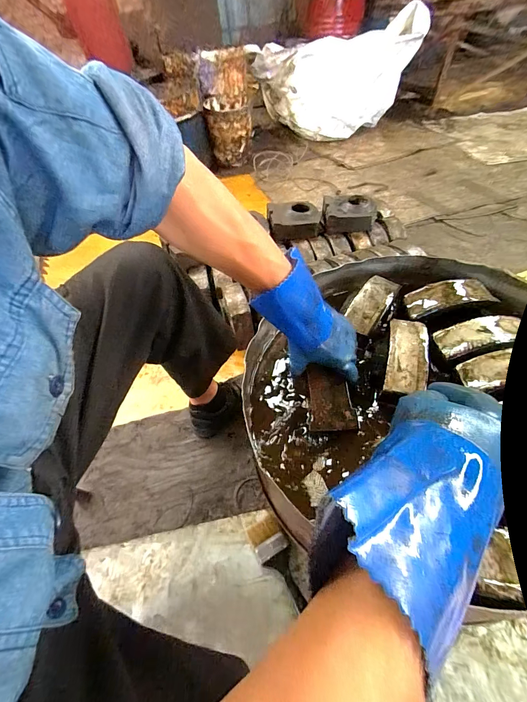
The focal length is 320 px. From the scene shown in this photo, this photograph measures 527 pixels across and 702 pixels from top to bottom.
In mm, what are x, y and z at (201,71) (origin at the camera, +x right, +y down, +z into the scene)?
(-425, -1934, 2179)

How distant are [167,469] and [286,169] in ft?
6.625

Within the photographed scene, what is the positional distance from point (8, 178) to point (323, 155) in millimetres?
2640

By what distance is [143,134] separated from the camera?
10.12 inches

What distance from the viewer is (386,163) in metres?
2.127

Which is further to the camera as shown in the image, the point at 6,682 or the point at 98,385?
the point at 98,385

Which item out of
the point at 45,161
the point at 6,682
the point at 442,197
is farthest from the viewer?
the point at 442,197

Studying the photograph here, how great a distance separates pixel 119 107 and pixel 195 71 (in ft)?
8.595

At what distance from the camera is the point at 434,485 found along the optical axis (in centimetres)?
17.2

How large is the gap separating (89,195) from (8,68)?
7.5 centimetres

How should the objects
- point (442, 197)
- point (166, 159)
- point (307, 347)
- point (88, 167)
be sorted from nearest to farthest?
point (88, 167) < point (166, 159) < point (307, 347) < point (442, 197)

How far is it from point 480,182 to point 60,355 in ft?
7.807

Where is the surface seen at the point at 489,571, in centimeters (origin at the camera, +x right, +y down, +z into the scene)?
(21.6, 21.1, 30.2)

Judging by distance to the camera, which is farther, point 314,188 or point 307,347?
point 314,188

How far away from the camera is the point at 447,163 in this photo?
6.727ft

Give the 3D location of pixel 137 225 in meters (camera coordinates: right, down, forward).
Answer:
(-0.118, -0.118, 0.294)

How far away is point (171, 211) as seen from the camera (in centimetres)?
32.4

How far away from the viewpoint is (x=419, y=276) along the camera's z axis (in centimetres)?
67.1

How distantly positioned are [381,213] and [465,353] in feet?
3.187

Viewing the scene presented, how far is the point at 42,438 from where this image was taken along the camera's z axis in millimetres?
231

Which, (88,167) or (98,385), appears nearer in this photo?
(88,167)

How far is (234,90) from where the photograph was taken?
89.93 inches

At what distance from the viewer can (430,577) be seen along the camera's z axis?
142mm
